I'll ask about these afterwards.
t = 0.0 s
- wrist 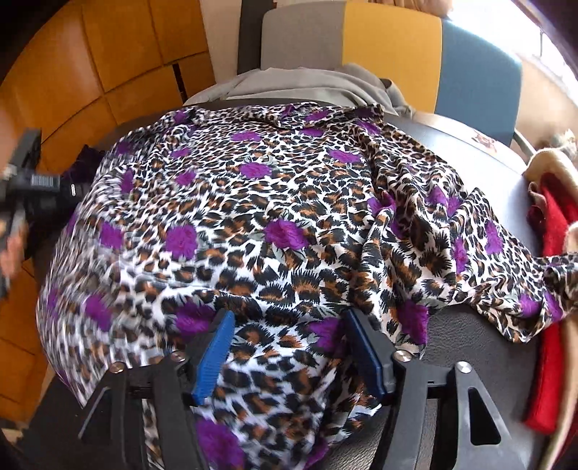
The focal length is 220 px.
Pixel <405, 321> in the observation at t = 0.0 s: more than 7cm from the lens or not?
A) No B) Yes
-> B) Yes
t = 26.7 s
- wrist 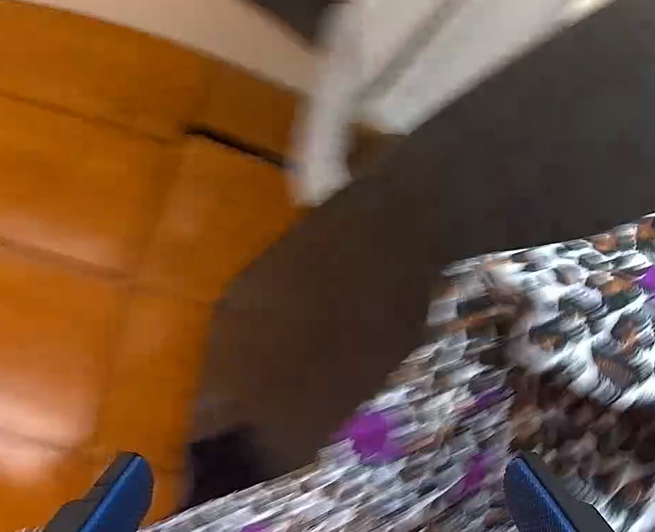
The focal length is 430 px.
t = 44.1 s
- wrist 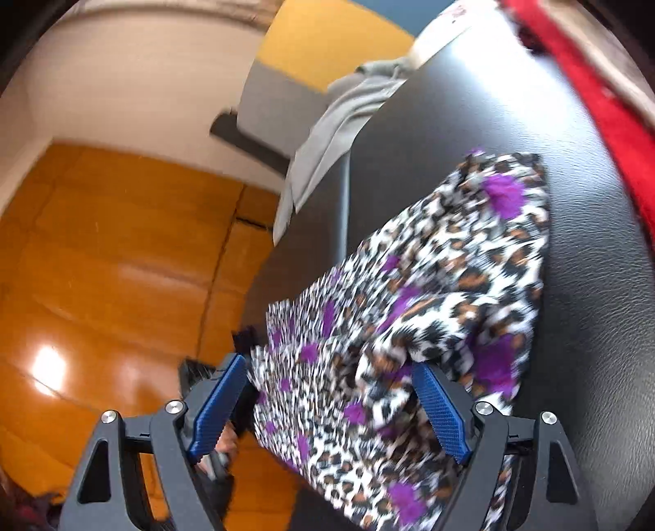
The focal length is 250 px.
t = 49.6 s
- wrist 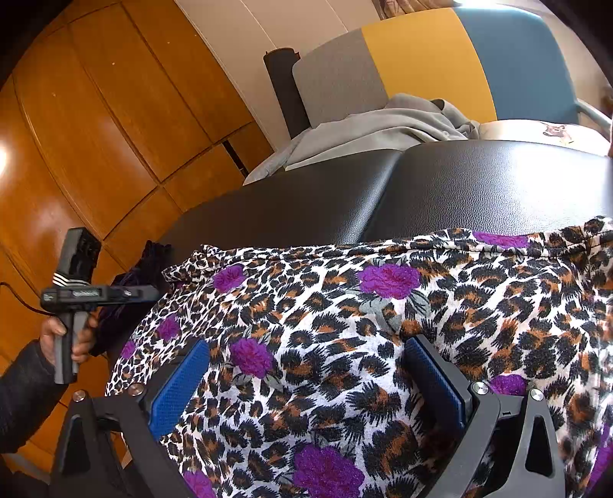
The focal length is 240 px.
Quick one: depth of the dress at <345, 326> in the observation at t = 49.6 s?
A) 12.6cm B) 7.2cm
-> A) 12.6cm
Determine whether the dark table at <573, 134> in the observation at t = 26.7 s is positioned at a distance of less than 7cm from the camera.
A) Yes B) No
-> B) No
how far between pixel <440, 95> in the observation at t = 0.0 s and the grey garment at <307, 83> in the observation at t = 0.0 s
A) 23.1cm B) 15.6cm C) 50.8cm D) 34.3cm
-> C) 50.8cm
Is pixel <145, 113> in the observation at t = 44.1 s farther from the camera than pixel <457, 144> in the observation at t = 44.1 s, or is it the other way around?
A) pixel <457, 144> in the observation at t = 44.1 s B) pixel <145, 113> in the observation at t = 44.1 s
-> B) pixel <145, 113> in the observation at t = 44.1 s
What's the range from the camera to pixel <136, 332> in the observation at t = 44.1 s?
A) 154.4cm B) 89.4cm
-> B) 89.4cm
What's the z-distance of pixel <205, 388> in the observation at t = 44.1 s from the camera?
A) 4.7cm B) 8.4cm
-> B) 8.4cm
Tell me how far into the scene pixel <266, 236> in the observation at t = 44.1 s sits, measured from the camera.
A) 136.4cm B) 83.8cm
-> A) 136.4cm
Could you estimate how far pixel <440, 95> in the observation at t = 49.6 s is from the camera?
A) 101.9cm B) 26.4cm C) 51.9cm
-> C) 51.9cm
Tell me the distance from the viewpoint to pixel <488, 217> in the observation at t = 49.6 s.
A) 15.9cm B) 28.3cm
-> A) 15.9cm
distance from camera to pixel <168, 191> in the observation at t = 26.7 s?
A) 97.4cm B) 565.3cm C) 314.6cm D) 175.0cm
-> A) 97.4cm
